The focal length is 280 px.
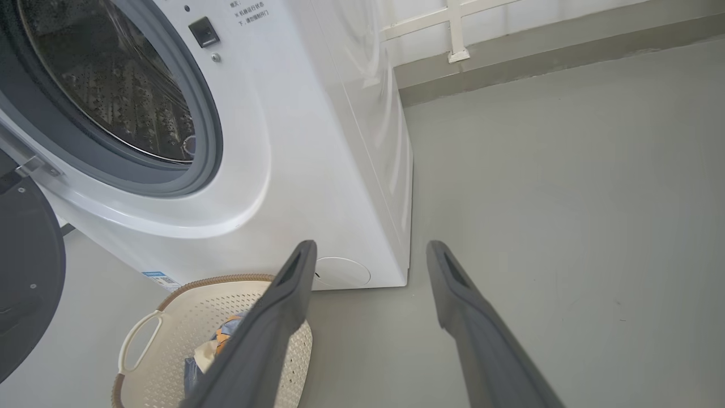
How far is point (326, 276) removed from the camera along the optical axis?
1.649ft

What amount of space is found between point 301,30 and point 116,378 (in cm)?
55.4

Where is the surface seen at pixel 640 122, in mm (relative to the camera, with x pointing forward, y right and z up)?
(580, 610, 173)

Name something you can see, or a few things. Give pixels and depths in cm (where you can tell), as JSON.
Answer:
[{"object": "washing machine door", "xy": [28, 272]}, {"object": "pale wall", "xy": [510, 17], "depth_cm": 87.9}]

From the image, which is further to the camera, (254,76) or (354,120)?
(354,120)

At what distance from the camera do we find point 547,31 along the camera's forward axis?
0.86 meters

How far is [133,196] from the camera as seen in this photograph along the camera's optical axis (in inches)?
17.44

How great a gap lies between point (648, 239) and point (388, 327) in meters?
0.44

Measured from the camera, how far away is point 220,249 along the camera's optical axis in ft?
1.57

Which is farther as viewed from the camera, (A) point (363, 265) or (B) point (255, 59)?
(A) point (363, 265)

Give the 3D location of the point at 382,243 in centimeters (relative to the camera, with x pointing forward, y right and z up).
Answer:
(41.3, 3.0, -6.3)

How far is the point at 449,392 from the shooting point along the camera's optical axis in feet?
1.23

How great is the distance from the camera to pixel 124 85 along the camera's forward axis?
1.788 feet

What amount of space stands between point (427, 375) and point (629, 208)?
446mm

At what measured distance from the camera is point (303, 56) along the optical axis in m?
0.24

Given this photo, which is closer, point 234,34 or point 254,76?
point 234,34

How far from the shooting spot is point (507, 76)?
2.775 feet

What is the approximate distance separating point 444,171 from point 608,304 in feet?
1.32
